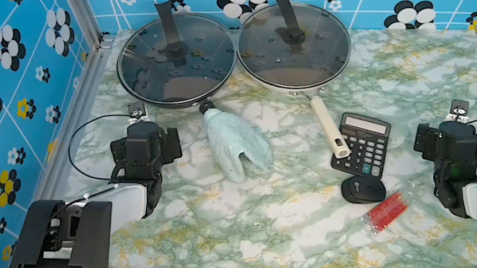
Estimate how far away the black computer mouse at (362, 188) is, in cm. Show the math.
Endpoints: (339, 188), (385, 188)
True span ≈ 10.6 cm
Span in the image = 385 − 339 = 46 px
Focal length ≈ 410 px
Depth = focal length × true span / span in the image = 410 × 10.6 / 46 = 94.5 cm
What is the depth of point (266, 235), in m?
0.865
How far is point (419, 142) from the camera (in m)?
0.896
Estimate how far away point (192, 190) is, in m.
0.928
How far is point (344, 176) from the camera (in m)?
0.944
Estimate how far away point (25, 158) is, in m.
0.931
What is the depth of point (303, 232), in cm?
86.4
